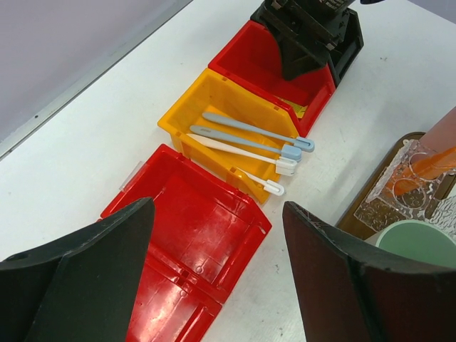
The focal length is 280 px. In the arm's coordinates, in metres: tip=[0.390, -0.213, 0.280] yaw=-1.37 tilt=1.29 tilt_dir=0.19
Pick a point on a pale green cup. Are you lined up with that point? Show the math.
Pale green cup: pixel (410, 239)
Going straight down, the gripper lands at: (218, 259)
Gap right in the image ≈ 0.200 m
Gap up in the image ≈ 0.009 m
Image right, in the arm's axes = (cos(yaw), sin(yaw)) = (cos(-1.37), sin(-1.37)) = (0.199, -0.980)
Image up, in the arm's axes = (-sin(yaw), cos(yaw)) = (0.980, 0.199)
Move = gap right * image right + gap up * image up = 0.200 * (0.199, -0.980) + 0.009 * (0.980, 0.199) = (0.049, -0.194) m
Goal = tip + move = (0.390, -0.213) + (0.049, -0.194) = (0.439, -0.407) m
Distance to move = sqrt(0.049^2 + (-0.194)^2) = 0.200 m
Lined up (within 0.02 m)? 0.200 >= 0.02, so no
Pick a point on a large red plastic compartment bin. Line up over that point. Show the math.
Large red plastic compartment bin: pixel (249, 60)
Going straight down, the gripper lands at: (218, 259)
Gap right in the image ≈ 0.050 m
Gap up in the image ≈ 0.353 m
Image right, in the arm's axes = (cos(yaw), sin(yaw)) = (cos(-1.37), sin(-1.37)) = (0.199, -0.980)
Image up, in the arm's axes = (-sin(yaw), cos(yaw)) = (0.980, 0.199)
Move = gap right * image right + gap up * image up = 0.050 * (0.199, -0.980) + 0.353 * (0.980, 0.199) = (0.356, 0.021) m
Goal = tip + move = (0.390, -0.213) + (0.356, 0.021) = (0.746, -0.192) m
Distance to move = sqrt(0.356^2 + 0.021^2) = 0.357 m
Already lined up (within 0.02 m)? 0.357 >= 0.02, so no
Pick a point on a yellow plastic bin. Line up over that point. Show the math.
Yellow plastic bin: pixel (214, 94)
Going straight down, the gripper lands at: (218, 259)
Gap right in the image ≈ -0.012 m
Gap up in the image ≈ 0.249 m
Image right, in the arm's axes = (cos(yaw), sin(yaw)) = (cos(-1.37), sin(-1.37)) = (0.199, -0.980)
Image up, in the arm's axes = (-sin(yaw), cos(yaw)) = (0.980, 0.199)
Move = gap right * image right + gap up * image up = -0.012 * (0.199, -0.980) + 0.249 * (0.980, 0.199) = (0.242, 0.061) m
Goal = tip + move = (0.390, -0.213) + (0.242, 0.061) = (0.632, -0.152) m
Distance to move = sqrt(0.242^2 + 0.061^2) = 0.250 m
Already lined up (within 0.02 m)? 0.250 >= 0.02, so no
